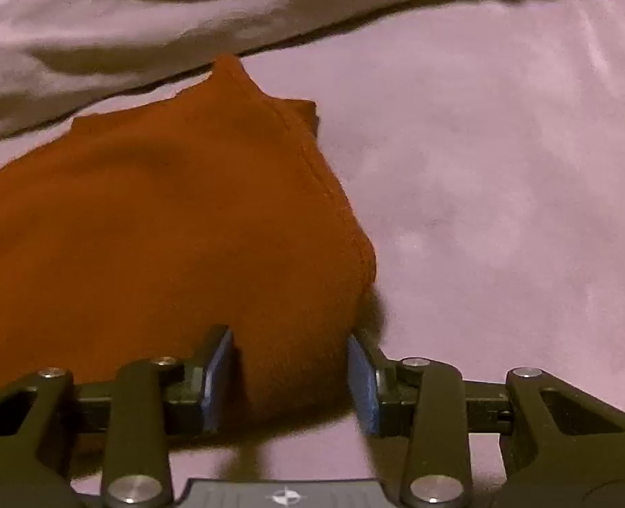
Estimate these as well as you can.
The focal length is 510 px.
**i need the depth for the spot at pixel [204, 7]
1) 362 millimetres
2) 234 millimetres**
1)

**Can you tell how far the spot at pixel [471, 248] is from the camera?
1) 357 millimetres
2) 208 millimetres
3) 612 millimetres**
2)

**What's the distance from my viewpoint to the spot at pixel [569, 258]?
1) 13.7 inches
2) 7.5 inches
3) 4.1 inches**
2)

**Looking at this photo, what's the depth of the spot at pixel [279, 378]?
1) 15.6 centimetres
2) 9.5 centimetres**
1)

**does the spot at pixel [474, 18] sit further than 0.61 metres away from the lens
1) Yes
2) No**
2)

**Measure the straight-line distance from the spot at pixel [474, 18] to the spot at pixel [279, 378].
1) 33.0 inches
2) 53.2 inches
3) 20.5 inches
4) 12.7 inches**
4)

